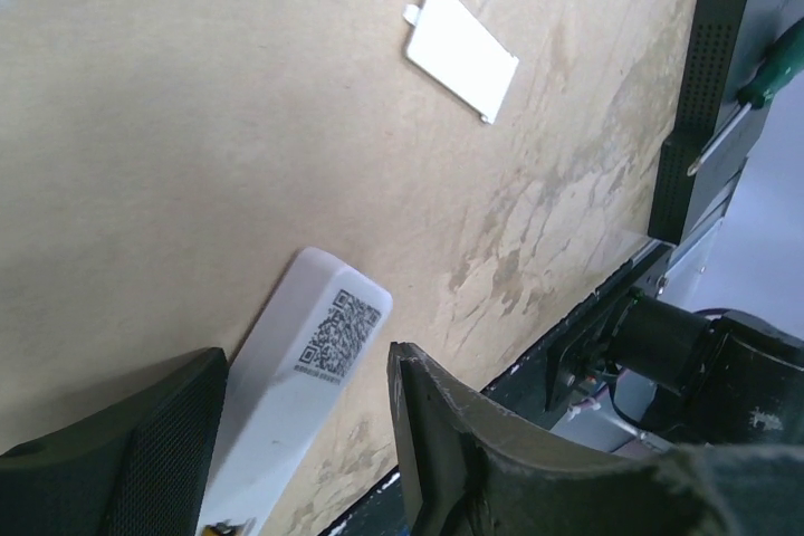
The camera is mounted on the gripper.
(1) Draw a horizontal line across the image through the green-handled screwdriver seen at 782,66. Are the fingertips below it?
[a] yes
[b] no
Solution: a
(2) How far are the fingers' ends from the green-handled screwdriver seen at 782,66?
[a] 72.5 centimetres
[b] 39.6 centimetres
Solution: b
